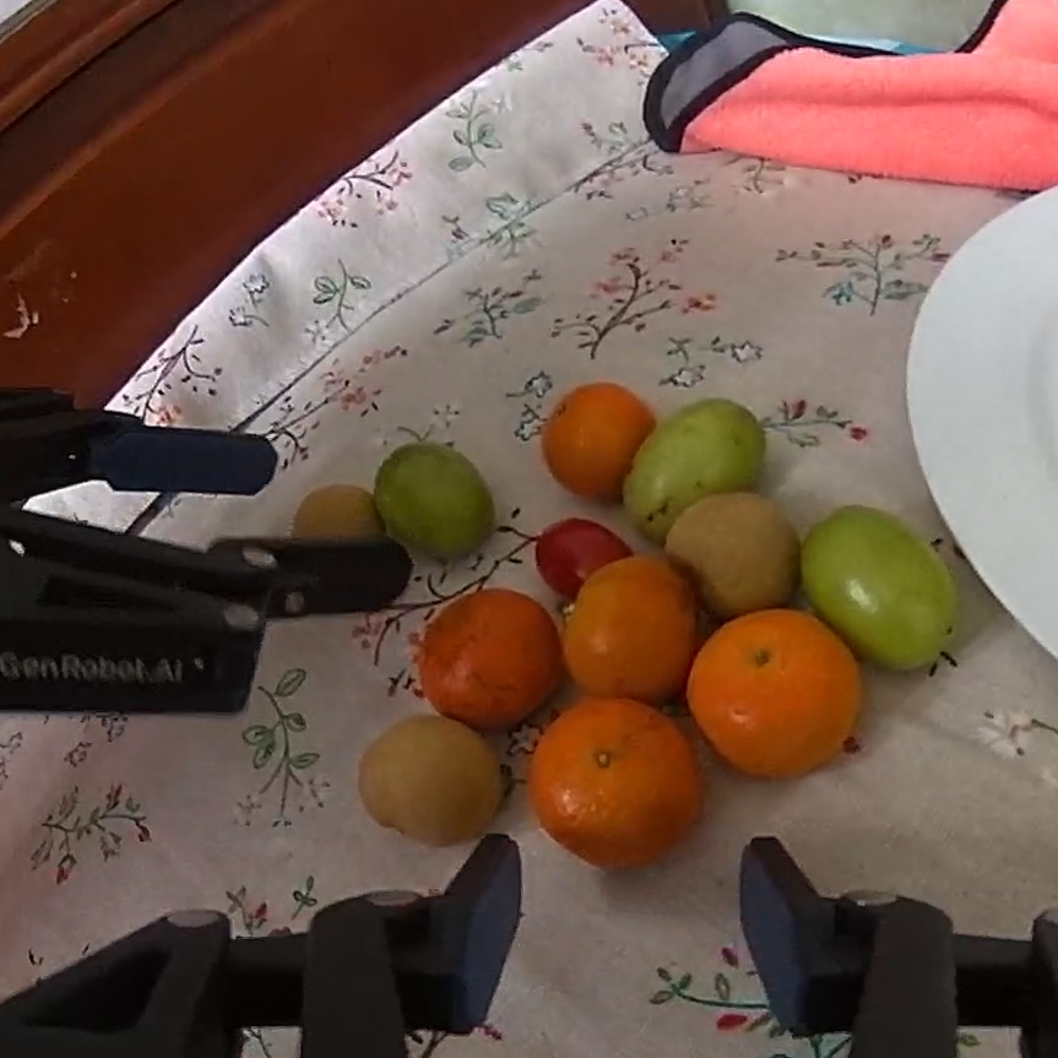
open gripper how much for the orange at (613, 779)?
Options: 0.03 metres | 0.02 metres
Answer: 0.03 metres
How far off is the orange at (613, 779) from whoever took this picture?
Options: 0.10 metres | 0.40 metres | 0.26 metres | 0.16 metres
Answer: 0.16 metres
